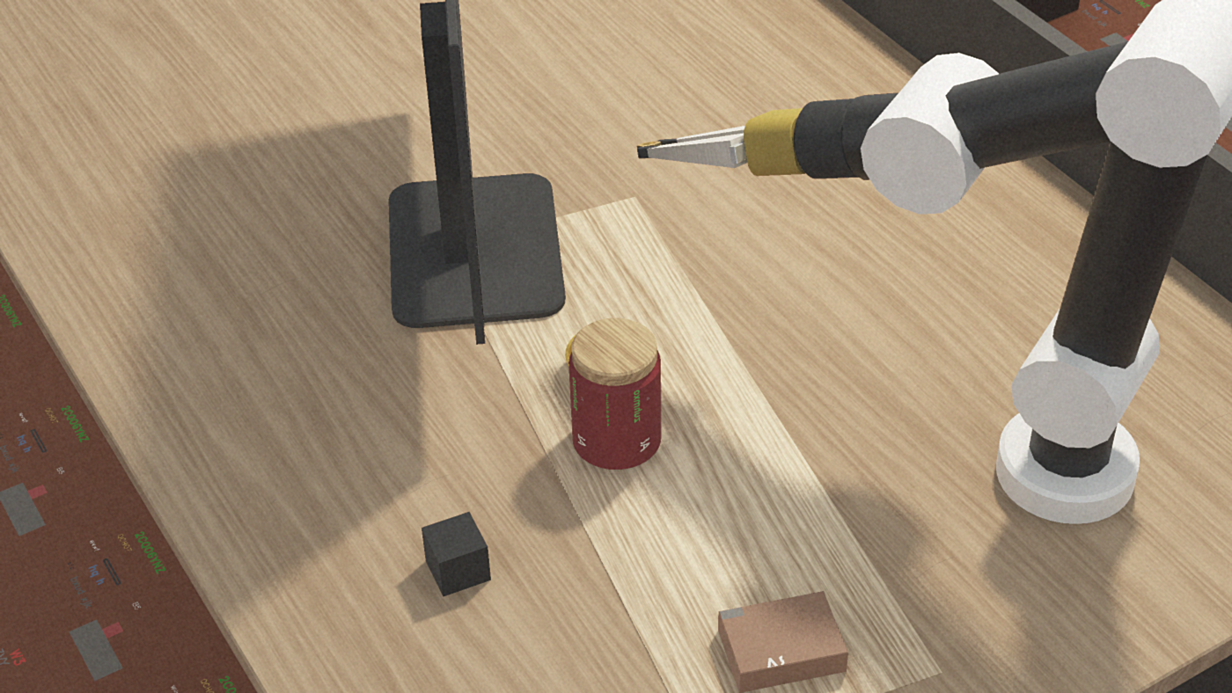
Question: Work out how far the monitor at (501, 212) is from the box at (782, 641).
Answer: about 2.0 feet

Question: Let me know the depth of the monitor at (501, 212).
Answer: about 6.6 feet

Question: please estimate depth for the cube at (456, 553)
Answer: about 5.3 feet

Question: What distance is the jar at (615, 393) from the camera at?
Answer: about 5.5 feet

Question: What distance is the point at (485, 322) from the camera at?
Answer: about 6.2 feet

Question: Find which of the box at (782, 641) and the point at (671, 60) lies farther from the camera.
Answer: the point at (671, 60)

Question: depth from camera for the point at (462, 251)
Answer: about 6.3 feet

